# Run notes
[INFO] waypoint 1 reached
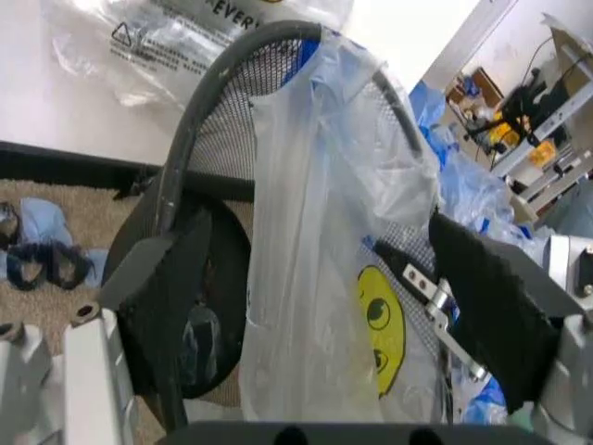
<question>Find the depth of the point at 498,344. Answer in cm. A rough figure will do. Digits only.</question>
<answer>9</answer>
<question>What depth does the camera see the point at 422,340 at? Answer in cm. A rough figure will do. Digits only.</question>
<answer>24</answer>
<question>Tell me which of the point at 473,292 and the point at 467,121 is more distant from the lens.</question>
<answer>point at 467,121</answer>
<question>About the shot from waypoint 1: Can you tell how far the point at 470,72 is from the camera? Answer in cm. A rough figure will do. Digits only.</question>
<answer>340</answer>
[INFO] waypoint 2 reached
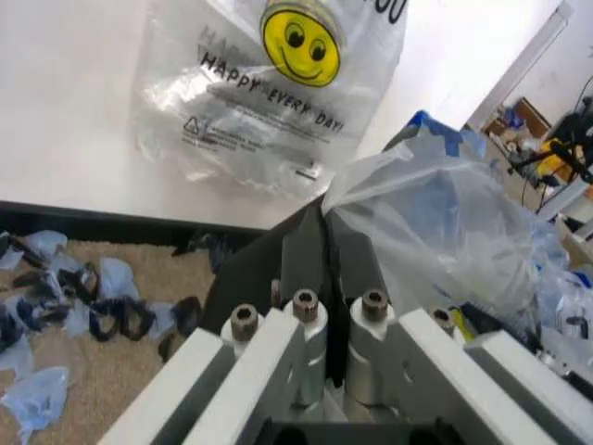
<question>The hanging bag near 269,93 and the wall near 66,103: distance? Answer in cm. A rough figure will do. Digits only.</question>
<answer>24</answer>
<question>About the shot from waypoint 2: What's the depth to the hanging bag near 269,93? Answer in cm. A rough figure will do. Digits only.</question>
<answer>38</answer>
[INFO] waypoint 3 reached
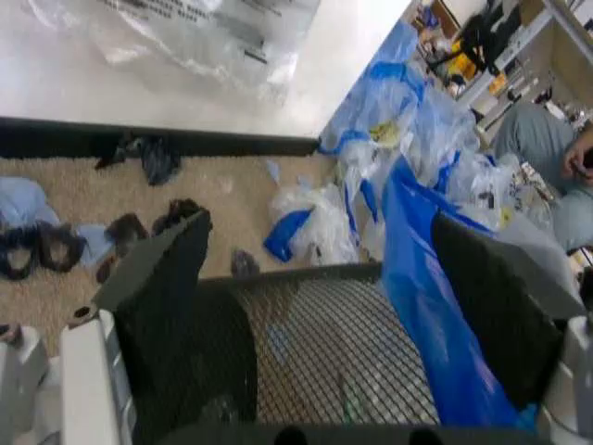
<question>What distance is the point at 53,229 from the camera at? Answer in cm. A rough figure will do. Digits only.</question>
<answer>39</answer>
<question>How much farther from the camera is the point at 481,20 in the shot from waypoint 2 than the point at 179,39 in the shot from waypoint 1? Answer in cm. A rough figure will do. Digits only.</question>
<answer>18</answer>
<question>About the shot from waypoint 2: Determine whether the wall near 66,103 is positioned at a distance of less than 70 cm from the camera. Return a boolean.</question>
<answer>true</answer>
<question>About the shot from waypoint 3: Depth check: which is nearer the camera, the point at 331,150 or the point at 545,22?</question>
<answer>point at 331,150</answer>
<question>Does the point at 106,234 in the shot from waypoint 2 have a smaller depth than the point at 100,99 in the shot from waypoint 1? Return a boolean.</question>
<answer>false</answer>
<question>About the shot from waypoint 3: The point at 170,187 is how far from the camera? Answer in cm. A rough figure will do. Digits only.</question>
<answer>54</answer>
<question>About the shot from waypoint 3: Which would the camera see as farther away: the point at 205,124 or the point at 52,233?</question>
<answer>point at 205,124</answer>
